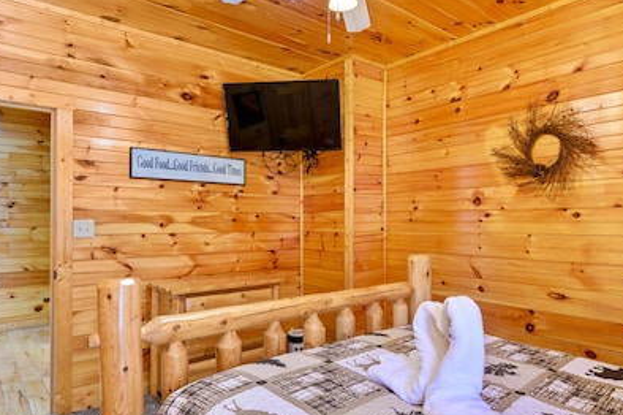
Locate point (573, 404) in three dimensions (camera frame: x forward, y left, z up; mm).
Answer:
(1167, -815, -612)

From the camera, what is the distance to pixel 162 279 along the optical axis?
314 centimetres

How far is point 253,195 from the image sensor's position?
3613 millimetres

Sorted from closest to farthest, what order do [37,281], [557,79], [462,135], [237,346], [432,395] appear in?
[432,395] < [237,346] < [557,79] < [462,135] < [37,281]

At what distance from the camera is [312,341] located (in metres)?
1.77

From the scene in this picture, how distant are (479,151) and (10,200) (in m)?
5.19

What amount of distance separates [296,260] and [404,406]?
8.74ft

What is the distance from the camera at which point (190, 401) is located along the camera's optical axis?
1210mm

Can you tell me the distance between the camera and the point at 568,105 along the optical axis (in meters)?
2.33

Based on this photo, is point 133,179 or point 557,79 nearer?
point 557,79

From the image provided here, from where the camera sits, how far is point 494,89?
2701mm

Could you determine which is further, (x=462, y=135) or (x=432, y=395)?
(x=462, y=135)

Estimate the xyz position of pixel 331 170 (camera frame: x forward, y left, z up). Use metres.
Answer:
(3.50, -0.18, 0.30)

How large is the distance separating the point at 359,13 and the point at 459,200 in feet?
4.71

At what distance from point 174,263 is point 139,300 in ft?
6.70

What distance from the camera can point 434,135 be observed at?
3058 millimetres

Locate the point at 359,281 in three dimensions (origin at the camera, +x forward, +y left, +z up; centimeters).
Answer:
(328, -40, -61)

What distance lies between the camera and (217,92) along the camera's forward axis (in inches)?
136

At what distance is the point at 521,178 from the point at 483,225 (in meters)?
0.39

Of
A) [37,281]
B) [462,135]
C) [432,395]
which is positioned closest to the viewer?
[432,395]

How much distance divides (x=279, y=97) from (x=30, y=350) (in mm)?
3536

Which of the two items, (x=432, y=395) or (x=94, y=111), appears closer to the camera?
(x=432, y=395)

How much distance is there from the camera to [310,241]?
3.70 meters
